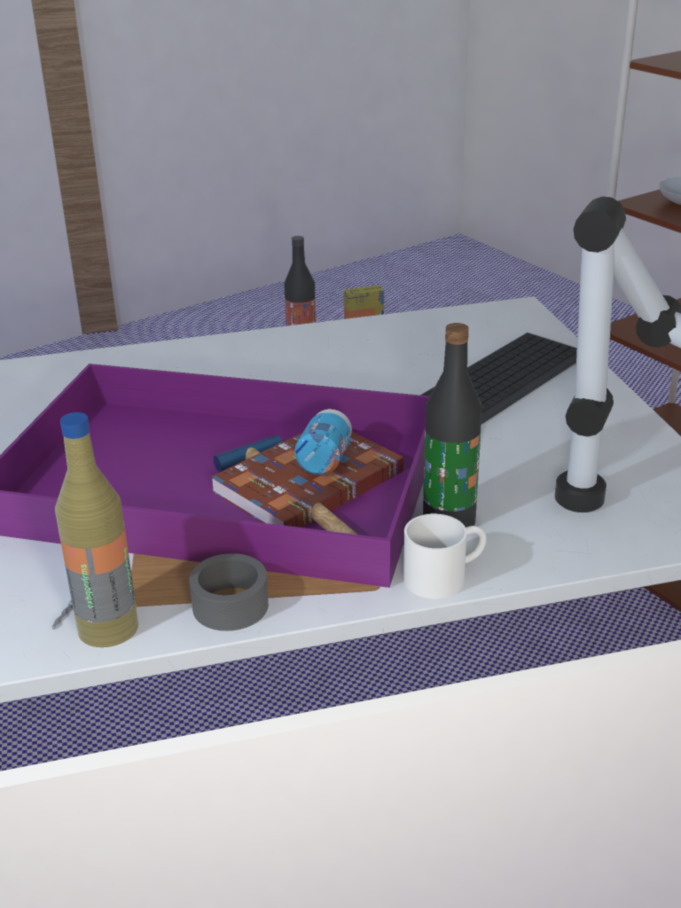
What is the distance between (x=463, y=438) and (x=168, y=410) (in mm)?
611

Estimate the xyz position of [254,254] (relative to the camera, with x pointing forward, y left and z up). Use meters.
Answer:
(4.152, 0.331, 0.765)

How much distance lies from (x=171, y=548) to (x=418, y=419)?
48.0 centimetres

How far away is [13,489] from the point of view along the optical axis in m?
1.629

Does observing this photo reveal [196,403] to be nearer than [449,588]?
No

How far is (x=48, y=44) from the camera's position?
132.96 inches

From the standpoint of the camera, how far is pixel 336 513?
1.572 meters

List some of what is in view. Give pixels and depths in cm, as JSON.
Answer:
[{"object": "book", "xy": [298, 489], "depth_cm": 158.1}, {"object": "mug", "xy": [437, 564], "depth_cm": 137.8}]

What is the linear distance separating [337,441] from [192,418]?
13.51 inches

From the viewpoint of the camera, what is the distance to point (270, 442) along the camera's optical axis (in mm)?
1702

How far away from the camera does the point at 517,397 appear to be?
6.079 feet

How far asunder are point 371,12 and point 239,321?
1.239 m

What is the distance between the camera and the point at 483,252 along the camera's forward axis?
451.7 centimetres

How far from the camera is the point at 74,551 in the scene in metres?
1.263

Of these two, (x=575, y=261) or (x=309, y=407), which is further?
(x=575, y=261)

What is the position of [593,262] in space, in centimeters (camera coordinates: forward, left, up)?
(139.1, -32.4, 24.6)

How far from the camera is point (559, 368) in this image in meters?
1.936

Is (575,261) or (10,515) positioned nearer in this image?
(10,515)
